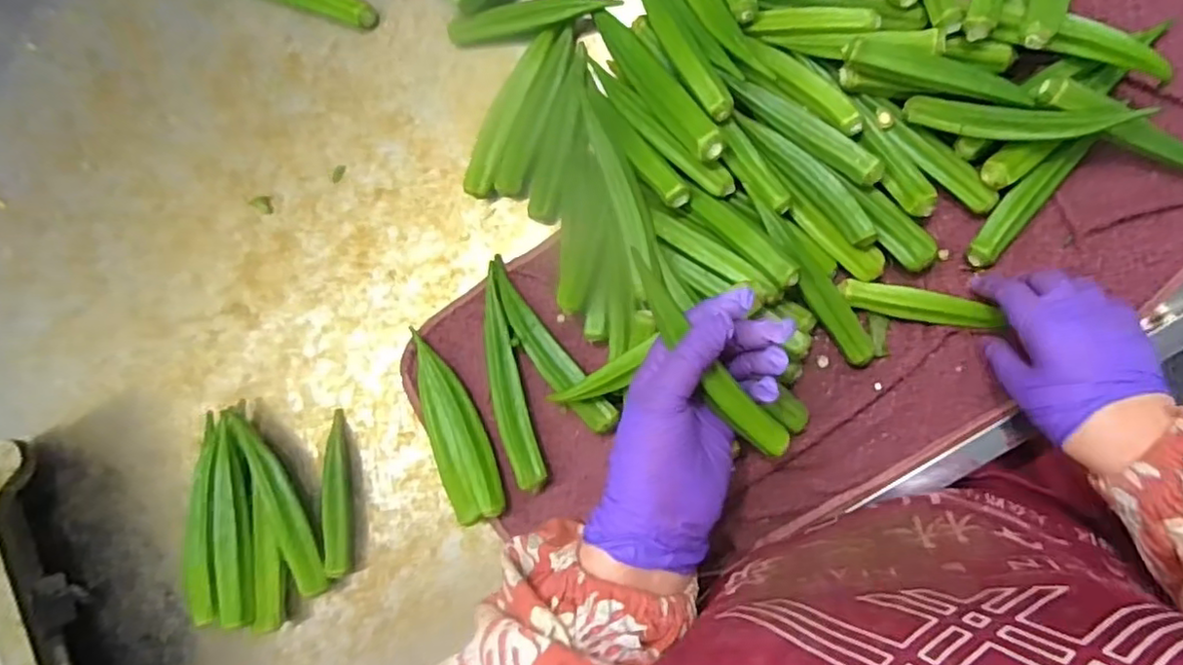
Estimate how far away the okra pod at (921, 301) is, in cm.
42.7
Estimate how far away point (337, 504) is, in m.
0.48
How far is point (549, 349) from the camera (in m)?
0.46
